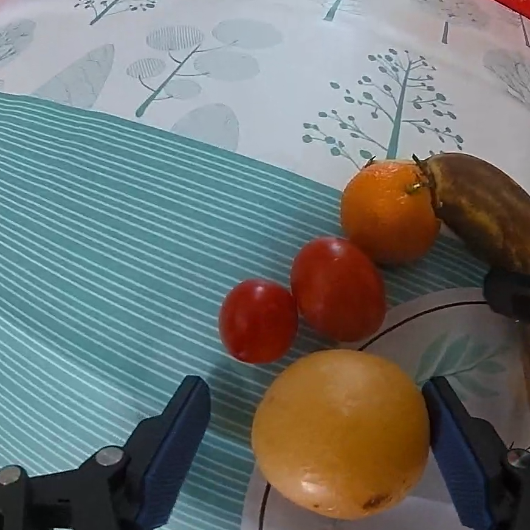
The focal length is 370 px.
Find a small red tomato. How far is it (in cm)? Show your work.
Location: (256, 318)
Endpoints: (258, 279), (258, 363)
Size in the image = 363 - 279 = 84 px
True size ≈ 2.7 cm
Depth = focal length × true size / size in the image = 370 × 2.7 / 84 = 11.9 cm
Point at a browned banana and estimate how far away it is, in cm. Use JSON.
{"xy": [489, 211], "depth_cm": 13.3}
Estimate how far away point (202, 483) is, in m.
0.118
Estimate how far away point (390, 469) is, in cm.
8.4
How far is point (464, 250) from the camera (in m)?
0.162
